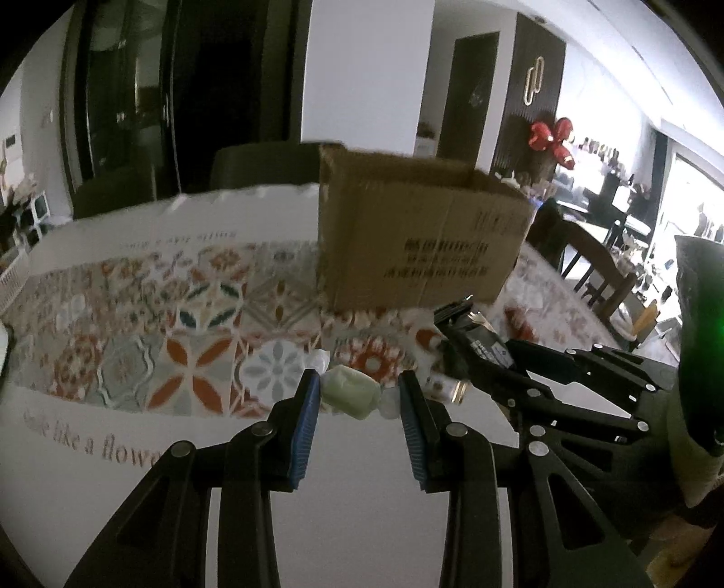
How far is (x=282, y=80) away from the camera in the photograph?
1020 mm

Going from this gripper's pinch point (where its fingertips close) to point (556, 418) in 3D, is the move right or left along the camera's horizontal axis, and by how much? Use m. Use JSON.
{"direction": "right", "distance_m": 0.085}

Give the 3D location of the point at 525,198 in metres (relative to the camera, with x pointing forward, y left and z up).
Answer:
(0.275, -0.203, 0.132)

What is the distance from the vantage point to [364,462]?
19.2 centimetres

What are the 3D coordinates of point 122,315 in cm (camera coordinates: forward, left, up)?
(27.0, 31.1, -1.1)

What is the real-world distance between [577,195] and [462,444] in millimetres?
3659

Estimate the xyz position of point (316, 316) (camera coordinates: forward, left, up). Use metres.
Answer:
(0.307, 0.047, -0.010)

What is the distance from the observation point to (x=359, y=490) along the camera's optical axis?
0.174 metres

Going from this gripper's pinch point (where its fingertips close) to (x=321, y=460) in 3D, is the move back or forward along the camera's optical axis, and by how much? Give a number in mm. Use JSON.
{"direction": "forward", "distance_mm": 59}

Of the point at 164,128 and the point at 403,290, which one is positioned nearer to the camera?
the point at 403,290

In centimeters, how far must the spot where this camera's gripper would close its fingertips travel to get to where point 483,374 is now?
7.0

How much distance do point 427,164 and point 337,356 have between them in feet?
0.930

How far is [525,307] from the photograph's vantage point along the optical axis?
0.357m

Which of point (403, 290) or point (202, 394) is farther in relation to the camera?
point (403, 290)

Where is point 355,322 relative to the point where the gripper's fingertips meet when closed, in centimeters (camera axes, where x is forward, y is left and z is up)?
(17.5, 0.3, 1.8)

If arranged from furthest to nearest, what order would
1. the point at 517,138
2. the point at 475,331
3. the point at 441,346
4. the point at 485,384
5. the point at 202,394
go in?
the point at 517,138 > the point at 441,346 > the point at 202,394 > the point at 475,331 > the point at 485,384

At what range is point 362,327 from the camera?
300 millimetres

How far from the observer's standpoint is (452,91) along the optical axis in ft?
8.165

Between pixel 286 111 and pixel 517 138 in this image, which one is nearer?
pixel 286 111

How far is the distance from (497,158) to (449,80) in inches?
58.33

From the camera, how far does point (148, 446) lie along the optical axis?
0.167 m

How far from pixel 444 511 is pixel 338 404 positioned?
5.65 inches

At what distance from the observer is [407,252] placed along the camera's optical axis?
0.268 m

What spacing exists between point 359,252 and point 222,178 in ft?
1.847

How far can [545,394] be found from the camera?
0.109m

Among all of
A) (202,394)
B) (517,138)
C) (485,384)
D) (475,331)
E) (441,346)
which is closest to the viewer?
(485,384)

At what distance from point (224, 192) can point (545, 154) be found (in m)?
2.768
